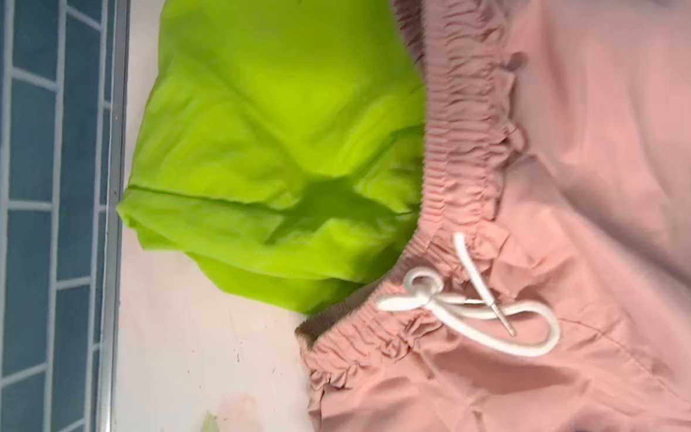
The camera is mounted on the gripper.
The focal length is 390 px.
**Question:** What distance separates point (x=471, y=24) from the camera?
a) 344 millimetres
b) 176 millimetres
**Answer:** b)

**Question:** For this photo, is point (x=501, y=36) or point (x=144, y=129) closer to the camera?
a) point (x=144, y=129)
b) point (x=501, y=36)
**Answer:** b)

**Question:** the depth at point (x=574, y=382)?
a) 228 millimetres
b) 464 millimetres
**Answer:** a)

**Question:** Find the distance between point (x=634, y=339) and the camera.
a) 196 millimetres
b) 128 millimetres
c) 458 millimetres
d) 299 millimetres
**Answer:** a)

**Question:** How far from the camera would you say point (x=352, y=126) is?
a) 726 millimetres
b) 428 millimetres
c) 253 millimetres
d) 1230 millimetres
**Answer:** c)

**Question:** Can you tell how far point (x=68, y=75) is from the camera?
a) 3046 millimetres
b) 1495 millimetres
c) 734 millimetres
d) 360 millimetres
**Answer:** d)

